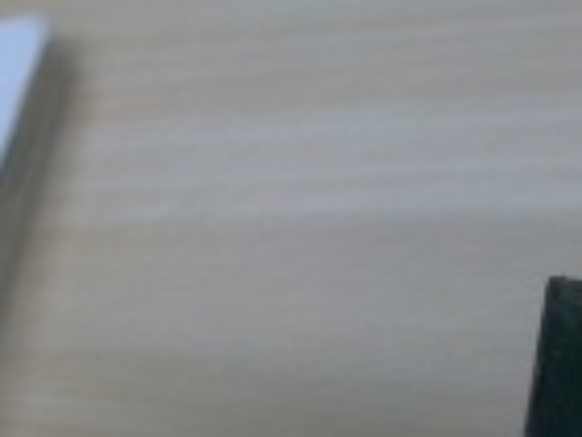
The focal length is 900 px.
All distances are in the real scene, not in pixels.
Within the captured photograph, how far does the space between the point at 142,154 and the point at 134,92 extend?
0.051ft

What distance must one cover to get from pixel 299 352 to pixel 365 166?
3.2 cm

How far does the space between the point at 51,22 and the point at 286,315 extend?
9.7 centimetres

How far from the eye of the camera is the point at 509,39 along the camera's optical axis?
0.486 ft

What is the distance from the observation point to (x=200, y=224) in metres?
0.15

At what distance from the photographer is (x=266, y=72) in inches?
6.48

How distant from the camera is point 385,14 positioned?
16.0 centimetres

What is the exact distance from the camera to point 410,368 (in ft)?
0.42

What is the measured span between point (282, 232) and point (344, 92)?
0.088ft

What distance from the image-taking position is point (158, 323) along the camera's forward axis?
0.15 metres

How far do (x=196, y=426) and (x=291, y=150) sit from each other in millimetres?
49

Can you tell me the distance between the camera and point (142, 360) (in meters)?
0.15

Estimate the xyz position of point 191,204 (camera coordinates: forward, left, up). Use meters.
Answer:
(0.157, 0.018, 0.002)

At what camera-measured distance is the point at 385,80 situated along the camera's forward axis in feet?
0.50

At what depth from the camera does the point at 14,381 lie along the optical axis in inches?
6.06

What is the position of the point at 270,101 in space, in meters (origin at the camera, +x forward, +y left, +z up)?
(0.161, 0.004, 0.021)

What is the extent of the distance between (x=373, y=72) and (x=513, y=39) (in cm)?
2.2

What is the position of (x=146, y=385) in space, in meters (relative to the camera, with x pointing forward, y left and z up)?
(0.143, 0.024, -0.027)
